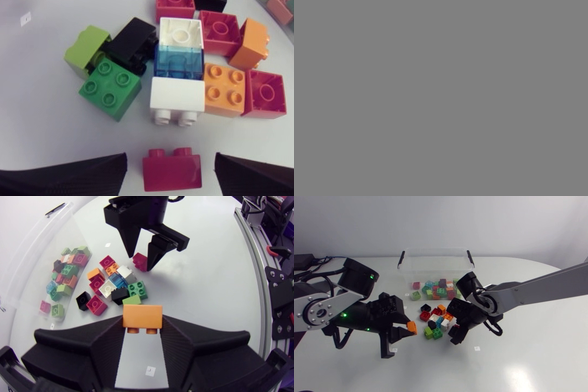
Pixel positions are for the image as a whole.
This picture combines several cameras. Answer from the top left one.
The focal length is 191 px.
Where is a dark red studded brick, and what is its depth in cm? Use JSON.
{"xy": [173, 172], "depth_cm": 9.9}
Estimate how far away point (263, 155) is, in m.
0.137
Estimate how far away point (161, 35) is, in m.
0.128
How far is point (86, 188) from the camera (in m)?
0.063
